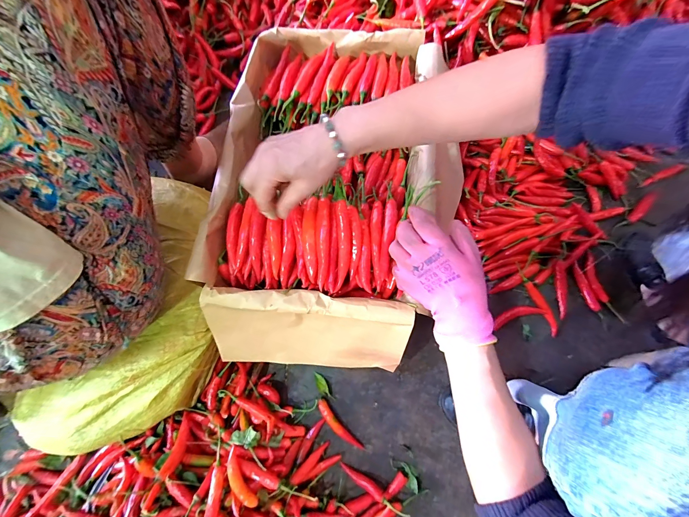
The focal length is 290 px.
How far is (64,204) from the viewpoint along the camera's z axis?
0.271 metres

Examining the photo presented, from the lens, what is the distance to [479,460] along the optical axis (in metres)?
0.298

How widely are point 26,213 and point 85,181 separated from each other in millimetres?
54

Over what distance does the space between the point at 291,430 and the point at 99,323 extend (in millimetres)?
360

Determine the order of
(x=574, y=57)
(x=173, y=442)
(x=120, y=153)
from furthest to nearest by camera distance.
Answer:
(x=173, y=442), (x=120, y=153), (x=574, y=57)

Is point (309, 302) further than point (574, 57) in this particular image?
Yes

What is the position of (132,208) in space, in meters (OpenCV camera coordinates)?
(-0.234, -0.055, 0.322)

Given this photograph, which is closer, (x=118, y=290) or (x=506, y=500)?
(x=506, y=500)

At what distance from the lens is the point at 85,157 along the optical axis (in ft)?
0.885

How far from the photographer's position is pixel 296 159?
0.285 m

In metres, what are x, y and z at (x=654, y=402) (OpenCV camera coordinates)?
(0.192, 0.089, 0.181)

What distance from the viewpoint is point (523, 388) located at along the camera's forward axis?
1.235ft

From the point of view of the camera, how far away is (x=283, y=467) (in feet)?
1.616

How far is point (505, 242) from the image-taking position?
0.594 metres

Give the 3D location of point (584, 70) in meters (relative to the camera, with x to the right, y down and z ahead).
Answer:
(0.189, -0.148, 0.229)

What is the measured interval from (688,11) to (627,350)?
70.3 centimetres

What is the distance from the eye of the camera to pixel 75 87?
0.815 ft

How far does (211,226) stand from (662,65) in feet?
1.478

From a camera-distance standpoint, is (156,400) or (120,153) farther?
(156,400)

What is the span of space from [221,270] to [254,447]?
12.38 inches

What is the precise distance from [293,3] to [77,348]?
0.801 m

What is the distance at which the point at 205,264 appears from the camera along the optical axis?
39.0 centimetres

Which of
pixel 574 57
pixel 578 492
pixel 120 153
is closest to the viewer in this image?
pixel 578 492
